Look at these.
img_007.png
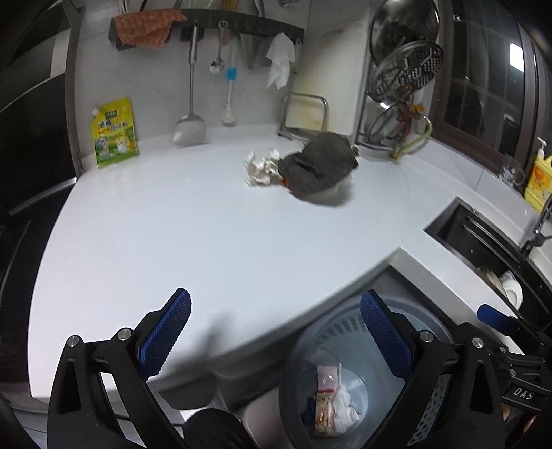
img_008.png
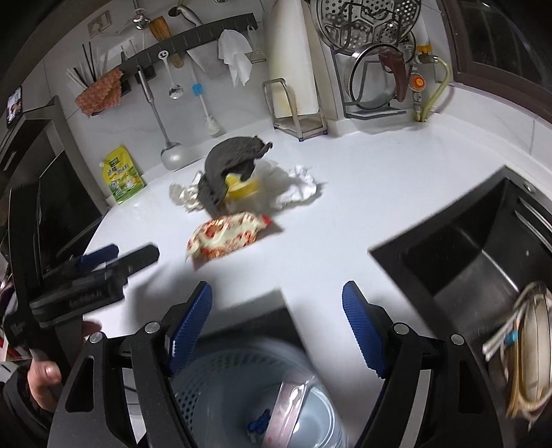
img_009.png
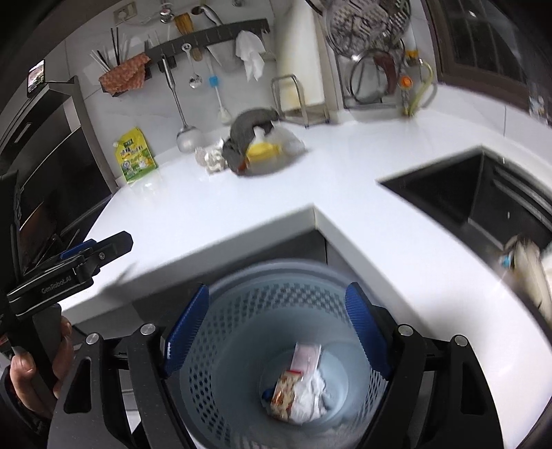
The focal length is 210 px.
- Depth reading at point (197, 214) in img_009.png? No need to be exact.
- The distance between the lens and point (197, 214) in img_009.png is 30 centimeters.
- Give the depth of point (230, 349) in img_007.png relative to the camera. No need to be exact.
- Point (230, 349) in img_007.png sits 14 centimeters from the camera.
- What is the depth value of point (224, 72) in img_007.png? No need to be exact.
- The depth of point (224, 72) in img_007.png is 49 centimeters.
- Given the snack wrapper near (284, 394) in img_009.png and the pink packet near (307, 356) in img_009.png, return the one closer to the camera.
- Of the snack wrapper near (284, 394) in img_009.png and the pink packet near (307, 356) in img_009.png, the camera is closer to the snack wrapper.
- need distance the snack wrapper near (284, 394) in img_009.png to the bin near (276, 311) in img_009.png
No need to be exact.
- Measured point to point, the snack wrapper near (284, 394) in img_009.png and the bin near (276, 311) in img_009.png are 18 centimeters apart.
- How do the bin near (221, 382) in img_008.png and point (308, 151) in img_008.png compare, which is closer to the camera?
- Of the bin near (221, 382) in img_008.png and point (308, 151) in img_008.png, the shallower in depth is the bin near (221, 382) in img_008.png.
